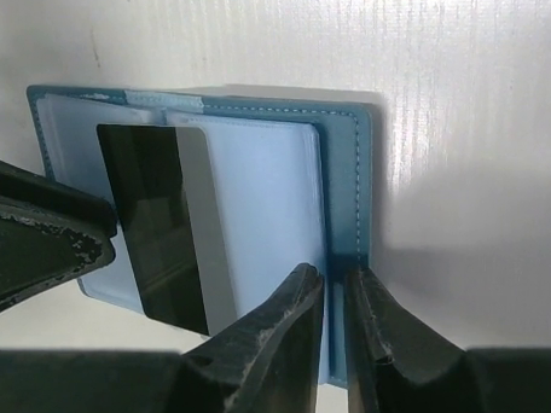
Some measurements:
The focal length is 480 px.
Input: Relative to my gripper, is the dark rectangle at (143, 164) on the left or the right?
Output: With the gripper as reference, the dark rectangle at (143, 164) sits to the left.
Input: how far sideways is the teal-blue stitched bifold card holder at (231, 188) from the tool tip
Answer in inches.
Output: Measured left/right from the fingertips, the teal-blue stitched bifold card holder at (231, 188) sits 1.4 in to the left.
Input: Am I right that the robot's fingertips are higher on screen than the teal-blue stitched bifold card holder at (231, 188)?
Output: No.
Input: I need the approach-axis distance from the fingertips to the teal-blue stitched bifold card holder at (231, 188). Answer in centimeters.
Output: For the fingertips to be even with the teal-blue stitched bifold card holder at (231, 188), the arm must advance 3.0 cm.
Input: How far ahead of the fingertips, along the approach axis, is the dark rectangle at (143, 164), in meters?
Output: The dark rectangle at (143, 164) lies ahead of the gripper tips, along the gripper axis, by 0.045 m.
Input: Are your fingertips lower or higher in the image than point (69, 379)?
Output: The fingertips are higher in the image.
